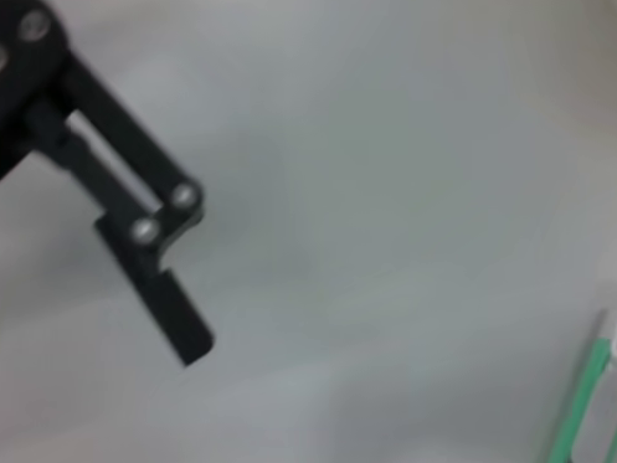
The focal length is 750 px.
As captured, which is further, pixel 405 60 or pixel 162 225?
pixel 405 60

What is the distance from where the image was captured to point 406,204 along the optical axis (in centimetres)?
23.8

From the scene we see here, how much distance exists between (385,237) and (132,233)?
11.2 cm

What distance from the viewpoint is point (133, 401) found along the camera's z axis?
0.23 m

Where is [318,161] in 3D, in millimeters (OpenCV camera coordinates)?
(3, -23, 245)

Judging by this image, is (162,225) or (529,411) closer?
(162,225)

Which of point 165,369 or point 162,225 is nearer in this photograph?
point 162,225

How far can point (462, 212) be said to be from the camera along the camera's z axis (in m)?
0.23

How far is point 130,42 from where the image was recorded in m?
0.27

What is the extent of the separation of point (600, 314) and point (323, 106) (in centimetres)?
10.9

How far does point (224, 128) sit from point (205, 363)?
0.08 meters

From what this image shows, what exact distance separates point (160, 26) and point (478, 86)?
11.1 cm

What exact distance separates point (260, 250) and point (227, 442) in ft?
0.20

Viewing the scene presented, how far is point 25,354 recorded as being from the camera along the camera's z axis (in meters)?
0.24

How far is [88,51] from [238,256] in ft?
0.30

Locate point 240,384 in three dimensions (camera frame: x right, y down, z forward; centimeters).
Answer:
(-2.1, 4.7, 23.0)

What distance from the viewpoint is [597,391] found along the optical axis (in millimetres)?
209

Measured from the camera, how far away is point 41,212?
253mm

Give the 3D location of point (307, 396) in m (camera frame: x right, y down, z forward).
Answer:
(0.000, 0.050, 0.226)

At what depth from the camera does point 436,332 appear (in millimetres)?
226

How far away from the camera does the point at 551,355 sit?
220mm
